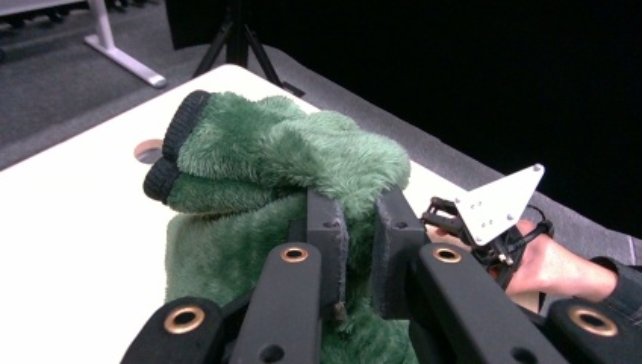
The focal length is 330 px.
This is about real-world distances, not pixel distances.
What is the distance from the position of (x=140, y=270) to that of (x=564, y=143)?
128.3 centimetres

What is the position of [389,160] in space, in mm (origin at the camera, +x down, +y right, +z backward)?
(-7, 23, -109)

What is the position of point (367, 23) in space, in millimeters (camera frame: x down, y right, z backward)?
(-598, 174, -1236)

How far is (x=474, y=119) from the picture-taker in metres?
1.21

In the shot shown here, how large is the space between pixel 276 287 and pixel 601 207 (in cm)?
149.6

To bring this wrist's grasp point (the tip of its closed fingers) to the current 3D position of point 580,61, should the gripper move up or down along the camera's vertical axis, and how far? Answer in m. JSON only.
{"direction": "up", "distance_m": 0.360}

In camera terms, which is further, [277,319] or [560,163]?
[560,163]

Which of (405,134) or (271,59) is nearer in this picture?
(405,134)

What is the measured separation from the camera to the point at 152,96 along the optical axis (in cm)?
149.8

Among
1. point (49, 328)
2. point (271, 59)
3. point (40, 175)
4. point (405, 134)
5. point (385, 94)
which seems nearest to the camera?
point (49, 328)

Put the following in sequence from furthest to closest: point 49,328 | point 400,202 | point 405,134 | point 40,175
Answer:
point 405,134
point 40,175
point 49,328
point 400,202

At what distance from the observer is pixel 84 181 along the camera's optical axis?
1.246 ft

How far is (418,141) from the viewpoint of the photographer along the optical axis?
61.11 inches

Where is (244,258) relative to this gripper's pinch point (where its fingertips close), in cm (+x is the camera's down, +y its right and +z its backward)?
(2.0, -3.7, -0.3)

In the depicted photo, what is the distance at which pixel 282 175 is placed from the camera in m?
0.11

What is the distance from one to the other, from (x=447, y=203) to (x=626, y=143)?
3.339 ft

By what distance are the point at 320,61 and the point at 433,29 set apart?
0.53m

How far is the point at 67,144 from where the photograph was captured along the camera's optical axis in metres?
0.41

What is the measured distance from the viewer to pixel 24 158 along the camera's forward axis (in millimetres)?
1145

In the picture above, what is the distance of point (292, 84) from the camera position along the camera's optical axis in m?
1.65

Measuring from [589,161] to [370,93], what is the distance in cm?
82.3

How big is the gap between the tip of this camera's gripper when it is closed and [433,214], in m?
0.31

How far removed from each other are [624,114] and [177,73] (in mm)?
1818

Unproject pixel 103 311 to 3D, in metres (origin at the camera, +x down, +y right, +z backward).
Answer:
(0.117, -0.197, -0.296)

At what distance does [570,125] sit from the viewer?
1060 mm

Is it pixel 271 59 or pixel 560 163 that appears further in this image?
pixel 271 59

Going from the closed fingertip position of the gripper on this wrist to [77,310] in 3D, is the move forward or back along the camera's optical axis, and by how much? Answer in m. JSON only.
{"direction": "forward", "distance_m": 0.179}
